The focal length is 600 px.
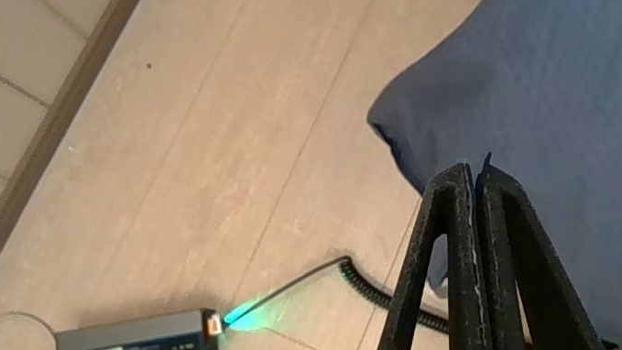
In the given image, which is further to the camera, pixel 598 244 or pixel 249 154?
pixel 249 154

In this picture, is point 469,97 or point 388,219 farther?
point 388,219

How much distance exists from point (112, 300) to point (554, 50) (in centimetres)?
105.2

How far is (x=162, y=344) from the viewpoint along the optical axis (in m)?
1.09

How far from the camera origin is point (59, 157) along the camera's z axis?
4.494ft

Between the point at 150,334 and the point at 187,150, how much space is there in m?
0.39

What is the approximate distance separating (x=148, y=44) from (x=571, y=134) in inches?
48.50

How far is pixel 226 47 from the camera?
136.0cm

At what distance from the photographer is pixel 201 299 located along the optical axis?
1.15 m

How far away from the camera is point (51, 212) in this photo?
1.32 meters

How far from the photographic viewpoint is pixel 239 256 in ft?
3.86

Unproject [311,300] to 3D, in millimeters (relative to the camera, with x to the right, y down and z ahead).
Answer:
(3, 232, 1107)

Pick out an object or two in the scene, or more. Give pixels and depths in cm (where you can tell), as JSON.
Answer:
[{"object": "wood floor", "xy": [245, 142], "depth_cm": 126.6}, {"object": "curly cable", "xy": [382, 293]}]

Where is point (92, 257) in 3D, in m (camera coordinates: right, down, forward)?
(-0.420, 0.166, 1.253)

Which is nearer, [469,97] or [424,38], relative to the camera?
[469,97]

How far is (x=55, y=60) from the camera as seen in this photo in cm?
134.0

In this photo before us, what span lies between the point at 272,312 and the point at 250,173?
0.29 metres

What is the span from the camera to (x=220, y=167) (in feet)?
4.14
